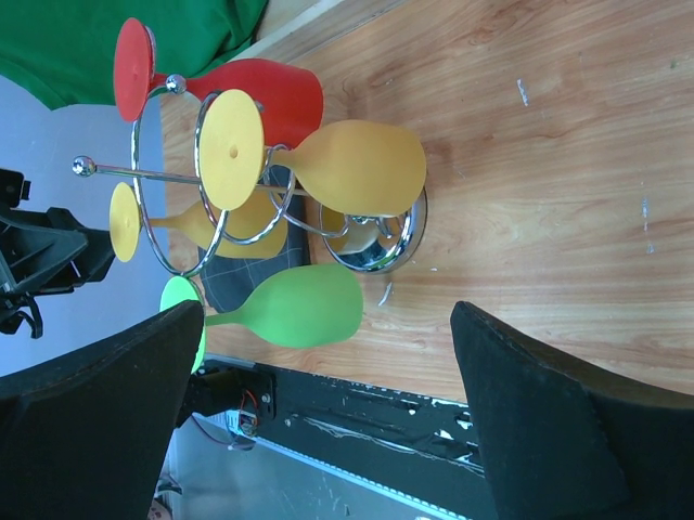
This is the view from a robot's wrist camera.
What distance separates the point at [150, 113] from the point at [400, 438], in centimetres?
Estimated: 82.7 centimetres.
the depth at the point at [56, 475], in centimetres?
Its depth is about 7.6 centimetres.
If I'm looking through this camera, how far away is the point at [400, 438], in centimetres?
Roughly 48.0 centimetres from the viewpoint.
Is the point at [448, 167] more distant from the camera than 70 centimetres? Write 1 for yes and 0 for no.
0
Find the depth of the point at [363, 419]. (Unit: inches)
Roughly 20.4 inches from the viewpoint.
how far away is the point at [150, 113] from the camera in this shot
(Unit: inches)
Estimated at 35.7 inches.
